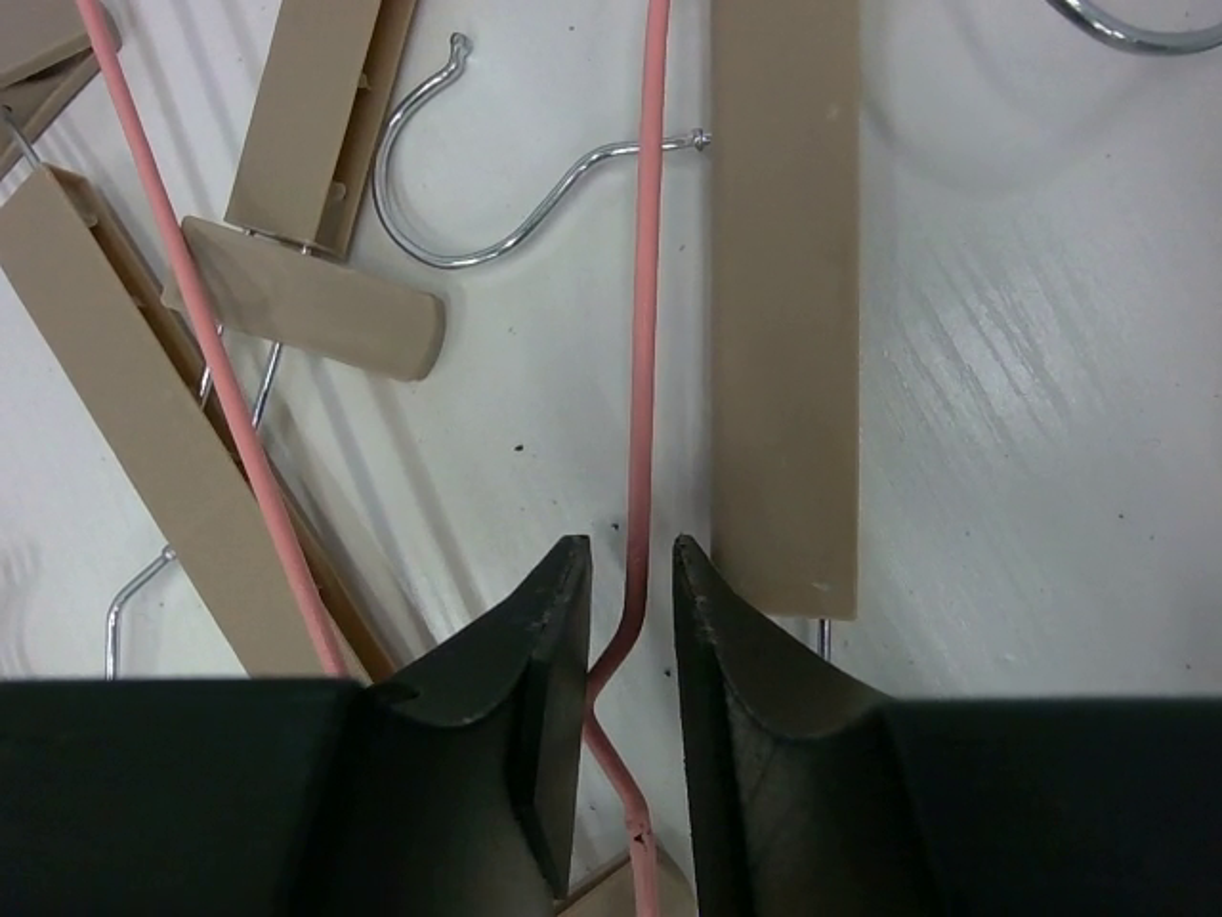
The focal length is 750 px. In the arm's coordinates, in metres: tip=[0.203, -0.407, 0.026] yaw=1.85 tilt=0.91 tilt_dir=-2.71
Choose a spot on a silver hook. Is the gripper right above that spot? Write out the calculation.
Silver hook: pixel (461, 46)
Going straight down, the gripper lands at: (627, 554)
Gap right in the image ≈ -0.039 m
Gap up in the image ≈ 0.112 m
Image right, in the arm's axes = (cos(yaw), sin(yaw)) = (cos(1.85), sin(1.85)) = (-0.276, 0.961)
Image up, in the arm's axes = (-sin(yaw), cos(yaw)) = (-0.961, -0.276)
Move = gap right × image right + gap up × image up = -0.039 × (-0.276, 0.961) + 0.112 × (-0.961, -0.276) = (-0.097, -0.068) m
Target = tip + move = (0.203, -0.407) + (-0.097, -0.068) = (0.106, -0.475) m
Length of the move = √((-0.097)² + (-0.068)²) = 0.118 m
Lined up (within 0.02 m)? 0.118 ≥ 0.02, so no
